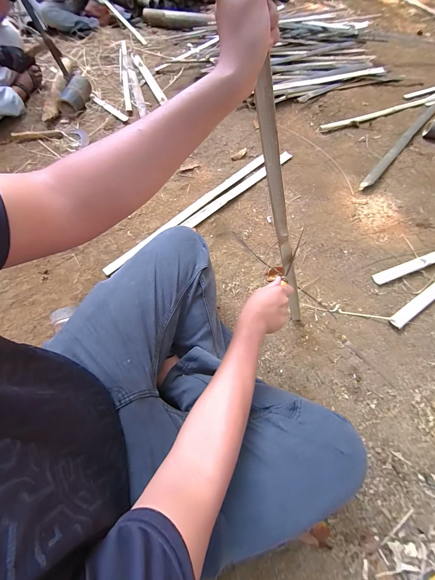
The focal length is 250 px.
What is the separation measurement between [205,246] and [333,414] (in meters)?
0.423

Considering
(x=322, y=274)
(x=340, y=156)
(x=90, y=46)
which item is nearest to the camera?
(x=322, y=274)

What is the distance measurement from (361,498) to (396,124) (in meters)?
1.538

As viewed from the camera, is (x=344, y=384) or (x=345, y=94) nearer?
(x=344, y=384)

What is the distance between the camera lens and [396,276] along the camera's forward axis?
75.2 centimetres

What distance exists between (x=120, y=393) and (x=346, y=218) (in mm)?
903

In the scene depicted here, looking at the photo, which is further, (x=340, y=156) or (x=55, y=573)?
(x=340, y=156)

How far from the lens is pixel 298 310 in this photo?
0.740 meters

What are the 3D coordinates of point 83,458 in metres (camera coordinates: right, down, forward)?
(-0.150, 0.188, 0.298)

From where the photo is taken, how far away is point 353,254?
2.669ft

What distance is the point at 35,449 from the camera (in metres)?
0.227

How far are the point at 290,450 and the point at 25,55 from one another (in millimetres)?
1924

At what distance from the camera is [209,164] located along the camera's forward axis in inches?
41.56

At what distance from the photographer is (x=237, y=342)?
41.3cm

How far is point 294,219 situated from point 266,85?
2.075 feet

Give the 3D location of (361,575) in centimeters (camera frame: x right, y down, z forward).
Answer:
(27.9, 54.7, 51.4)

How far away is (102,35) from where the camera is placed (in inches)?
65.60

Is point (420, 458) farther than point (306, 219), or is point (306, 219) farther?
point (306, 219)

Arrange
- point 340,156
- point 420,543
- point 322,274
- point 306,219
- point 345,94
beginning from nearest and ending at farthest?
point 420,543, point 322,274, point 306,219, point 340,156, point 345,94

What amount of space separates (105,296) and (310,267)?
627 mm

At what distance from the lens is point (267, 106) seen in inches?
13.01

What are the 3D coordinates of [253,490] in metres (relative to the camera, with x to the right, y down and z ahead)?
(0.051, 0.275, 0.363)

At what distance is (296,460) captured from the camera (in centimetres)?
37.4
